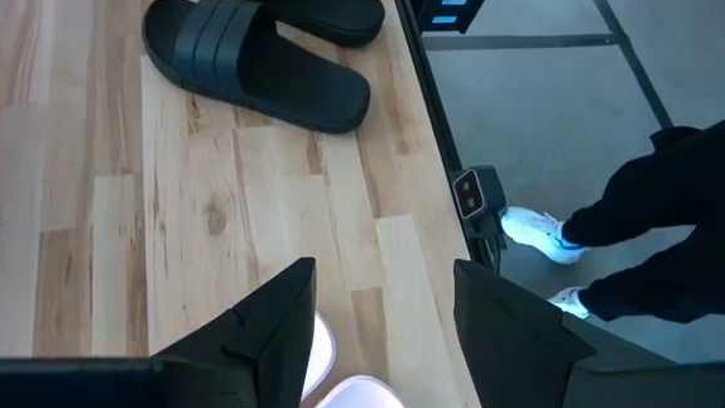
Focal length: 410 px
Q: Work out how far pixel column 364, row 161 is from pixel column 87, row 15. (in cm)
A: Looks like 35.1 cm.
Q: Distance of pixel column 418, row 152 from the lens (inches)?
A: Estimated at 18.5 in.
